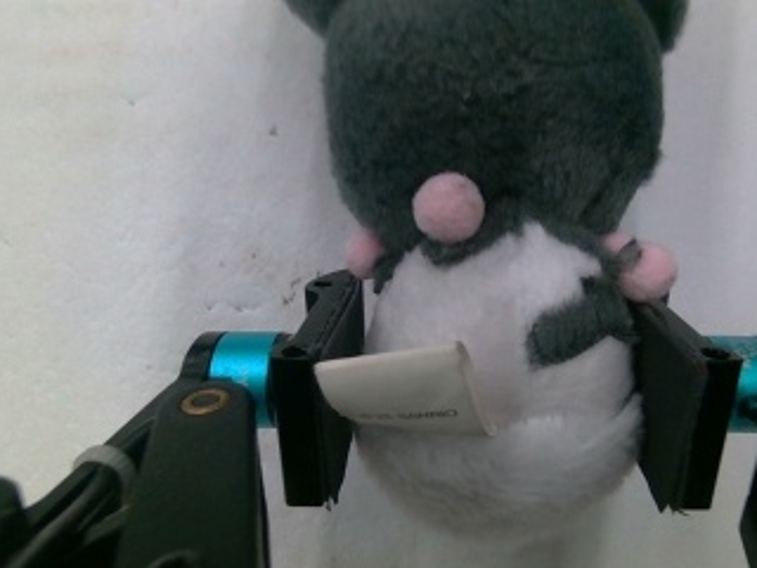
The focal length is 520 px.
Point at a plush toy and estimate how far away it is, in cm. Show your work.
Position in the image: (495, 107)
Endpoints: (351, 268), (675, 268)
Size in the image = 675 - 351 = 324 px
Actual size ~ 4.8 cm
Distance from the camera = focal length * actual size / size in the image = 520 * 4.8 / 324 = 7.7 cm
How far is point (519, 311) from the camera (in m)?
0.07
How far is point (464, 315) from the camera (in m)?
0.07
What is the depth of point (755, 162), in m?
0.12
